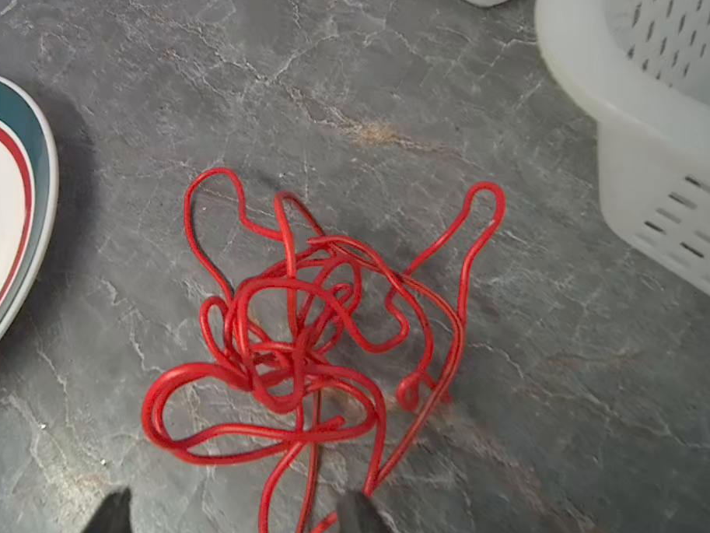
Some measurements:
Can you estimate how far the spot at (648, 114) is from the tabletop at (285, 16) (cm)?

21.0

